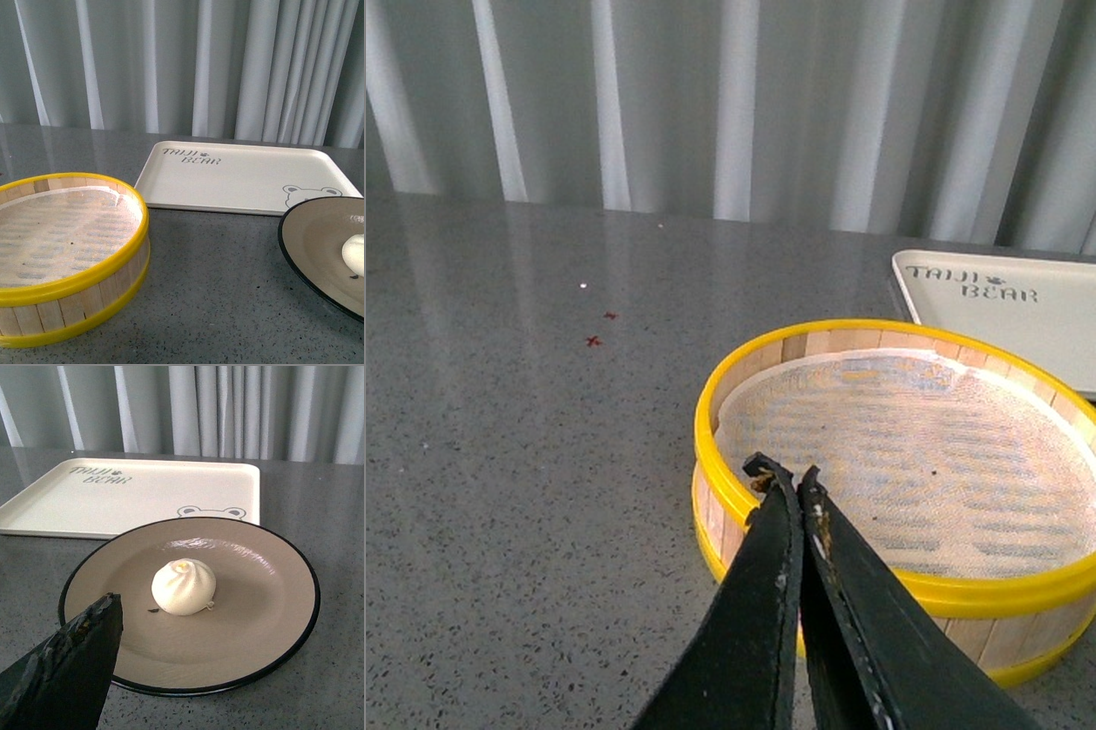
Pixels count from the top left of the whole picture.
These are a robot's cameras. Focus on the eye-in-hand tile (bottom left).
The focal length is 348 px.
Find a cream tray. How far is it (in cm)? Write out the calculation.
Position in the image: (79, 500)
Endpoints: (10, 498), (260, 498)
Span in the image = 260 − 10 = 250 px
Actual span ≈ 37.9 cm
Distance = focal length × actual span ÷ span in the image = 348 × 37.9 ÷ 250 = 52.8 cm
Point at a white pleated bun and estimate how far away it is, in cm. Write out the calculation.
Position in the image: (184, 586)
Endpoints: (151, 587), (215, 587)
Span in the image = 215 − 151 = 64 px
Actual span ≈ 5.6 cm
Distance = focal length × actual span ÷ span in the image = 348 × 5.6 ÷ 64 = 30.4 cm
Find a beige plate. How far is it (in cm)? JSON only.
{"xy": [271, 592], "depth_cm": 32.6}
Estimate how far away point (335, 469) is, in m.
0.673
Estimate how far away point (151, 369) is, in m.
0.670
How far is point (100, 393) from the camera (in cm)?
71.2
